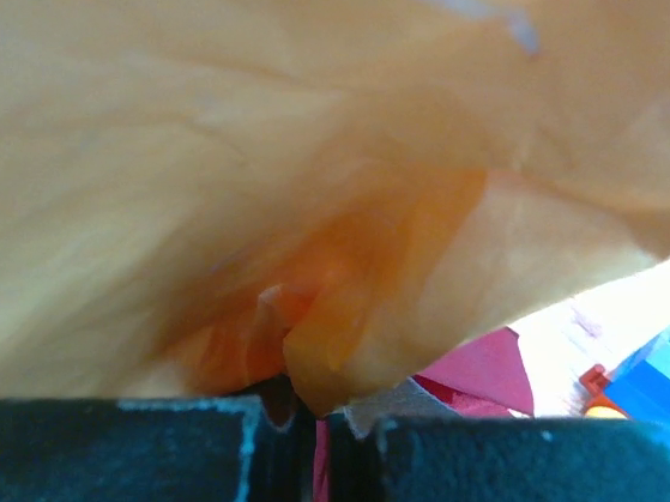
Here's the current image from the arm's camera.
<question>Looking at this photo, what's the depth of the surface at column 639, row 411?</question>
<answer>29.1 cm</answer>
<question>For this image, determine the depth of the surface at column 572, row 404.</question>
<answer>32.5 cm</answer>
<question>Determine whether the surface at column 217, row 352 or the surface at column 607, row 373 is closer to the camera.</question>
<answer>The surface at column 217, row 352</answer>
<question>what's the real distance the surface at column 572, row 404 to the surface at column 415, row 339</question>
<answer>28.9 cm</answer>
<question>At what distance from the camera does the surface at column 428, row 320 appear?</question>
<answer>8.3 cm</answer>
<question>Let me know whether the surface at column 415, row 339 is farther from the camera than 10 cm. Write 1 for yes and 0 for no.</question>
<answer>0</answer>
